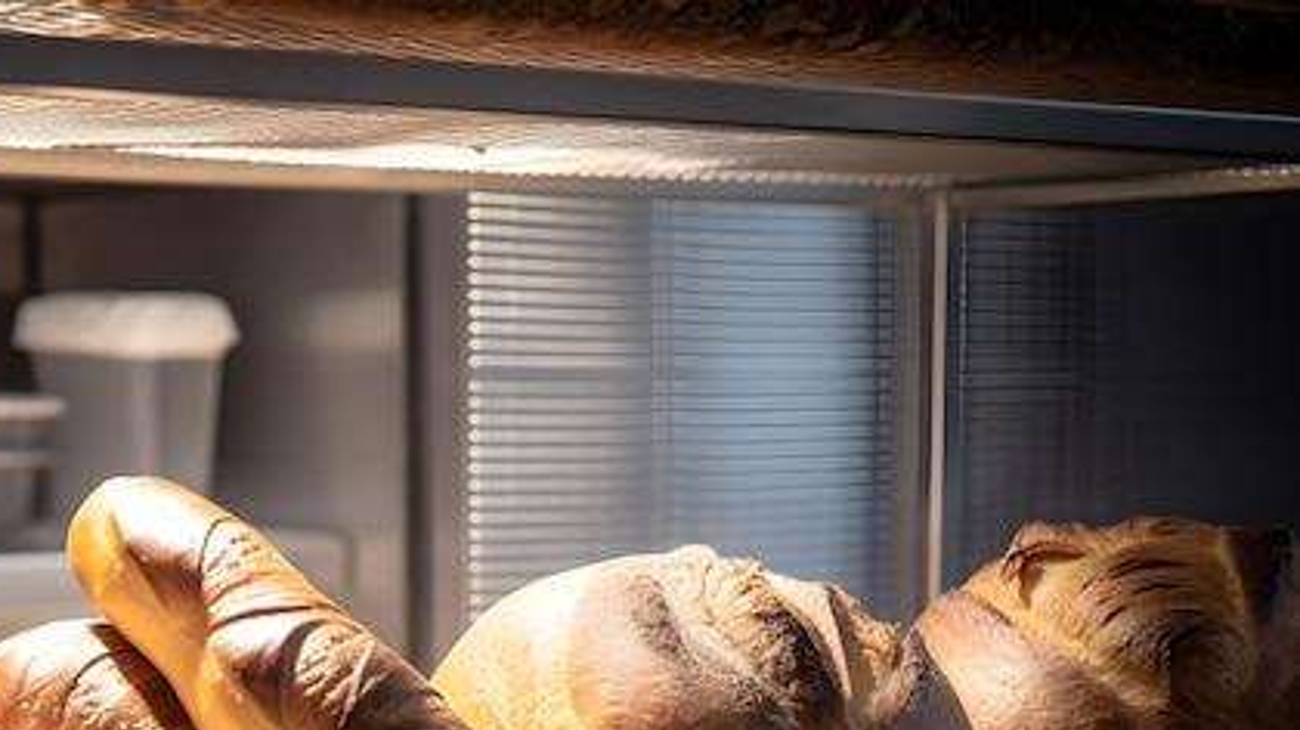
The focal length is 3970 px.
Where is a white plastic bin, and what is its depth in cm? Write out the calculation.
Location: (128, 385)
Endpoints: (66, 521), (140, 292)
Apparent span = sqrt((140 - 66)^2 + (521 - 292)^2) = 241 px
Real span: about 17.8 cm
Depth = focal length * real span / apparent span = 3970 * 17.8 / 241 = 293.2 cm
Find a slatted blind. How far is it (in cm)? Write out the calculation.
Location: (676, 388)
Endpoints: (468, 369), (889, 403)
Apparent span = sqrt((889 - 468)^2 + (403 - 369)^2) = 422 px
Real span: about 32.3 cm
Depth = focal length * real span / apparent span = 3970 * 32.3 / 422 = 303.9 cm
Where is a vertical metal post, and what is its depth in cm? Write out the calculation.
Location: (939, 385)
Endpoints: (936, 595), (942, 193)
Apparent span = sqrt((942 - 936)^2 + (595 - 193)^2) = 402 px
Real span: about 23.2 cm
Depth = focal length * real span / apparent span = 3970 * 23.2 / 402 = 229.1 cm
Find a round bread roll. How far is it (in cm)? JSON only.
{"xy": [713, 722], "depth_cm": 183.5}
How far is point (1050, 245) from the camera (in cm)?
291.8
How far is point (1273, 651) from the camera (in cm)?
197.3
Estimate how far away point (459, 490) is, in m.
2.88
